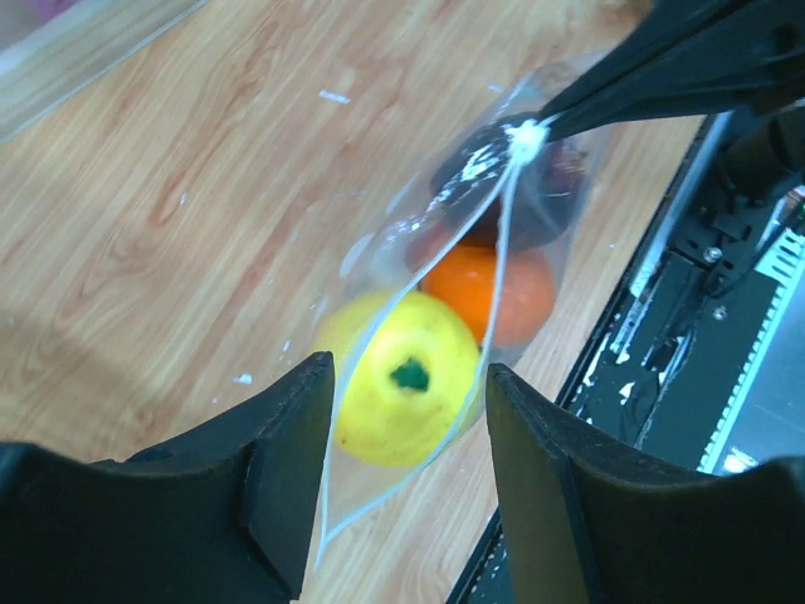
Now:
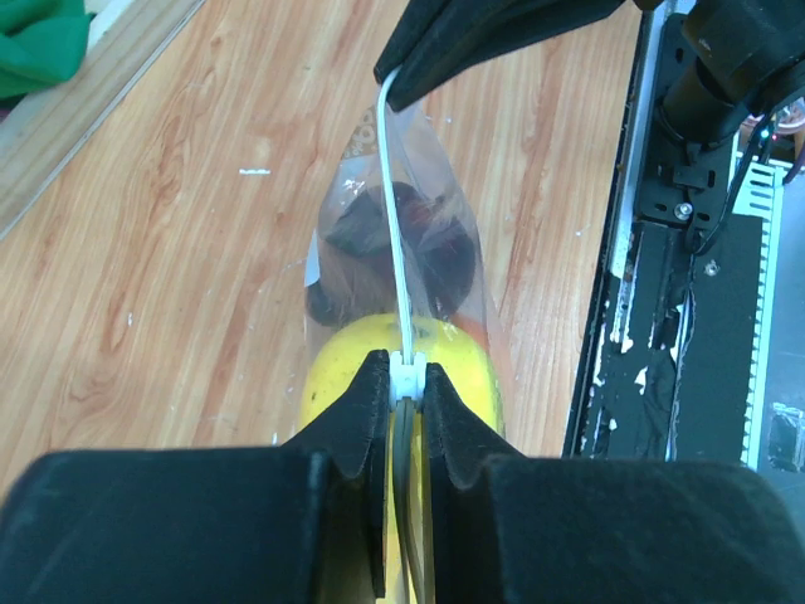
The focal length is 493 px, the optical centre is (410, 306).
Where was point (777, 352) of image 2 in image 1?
[751, 404]
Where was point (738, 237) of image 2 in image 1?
[753, 292]
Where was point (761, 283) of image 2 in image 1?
[758, 340]
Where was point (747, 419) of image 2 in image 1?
[706, 453]
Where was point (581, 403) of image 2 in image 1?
[566, 396]
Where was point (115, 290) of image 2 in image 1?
[176, 167]
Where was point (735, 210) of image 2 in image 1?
[757, 268]
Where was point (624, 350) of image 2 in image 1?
[619, 361]
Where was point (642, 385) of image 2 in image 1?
[624, 397]
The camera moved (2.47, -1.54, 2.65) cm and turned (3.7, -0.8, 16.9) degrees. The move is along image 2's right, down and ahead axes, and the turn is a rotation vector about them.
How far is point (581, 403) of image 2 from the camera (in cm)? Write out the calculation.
In image 1: (566, 396)
Lens distortion: small
With the camera's turn undone = (566, 396) rotated by (-3.7, 0.8, -16.9) degrees = (600, 378)
Parallax in y = 378 − 403 = -25 px
Pixels from centre = 378 − 306 = 72 px
Depth = (focal length × move down − pixels from centre × move ahead) / parallax = (493 × (-1.54) − 72 × 2.65) / (-25) = (-759.22 − 190.8) / (-25) = -950.02 / (-25) = 38.0 cm
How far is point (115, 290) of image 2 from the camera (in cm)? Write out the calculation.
In image 1: (176, 167)
Lens distortion: small
With the camera's turn undone = (176, 167) rotated by (-3.7, 0.8, -16.9) degrees = (162, 272)
Parallax in x = 162 − 115 = 47 px
Pixels from centre = 162 − 410 = -248 px
Depth = (focal length × move right − pixels from centre × move ahead) / parallax = (493 × 2.47 − (-248) × 2.65) / 47 = (1217.71 − (-657.2)) / 47 = 1874.91 / 47 = 39.9 cm
